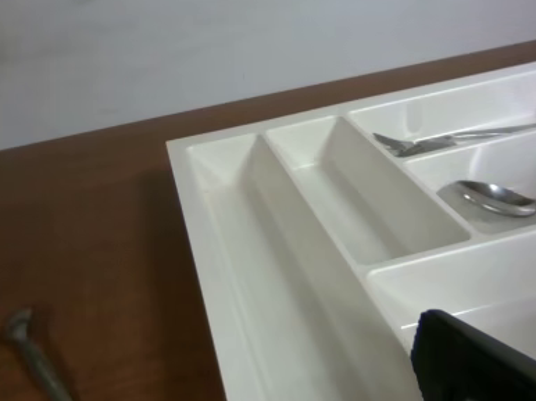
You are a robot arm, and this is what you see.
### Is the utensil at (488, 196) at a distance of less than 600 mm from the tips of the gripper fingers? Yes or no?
yes

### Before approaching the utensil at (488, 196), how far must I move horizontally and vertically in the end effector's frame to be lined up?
230 mm to the right, then 101 mm down

